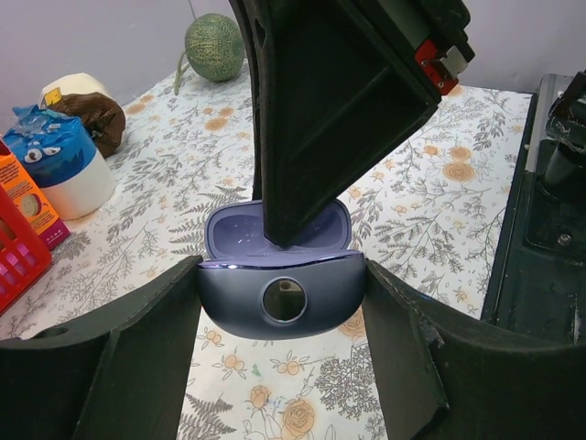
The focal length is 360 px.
Measured point to point, the charging case at pixel <284, 291> and the spot at pixel <402, 351> are 4.5 cm apart.
The difference in camera distance, the charging case at pixel <284, 291> minus the spot at pixel <402, 351>, is 3.0 cm.
From the spot at pixel <509, 32> to the spot at pixel <446, 265> it is 44.6 cm.
The picture puts the spot at pixel <152, 330> at a depth of 9.1 cm.
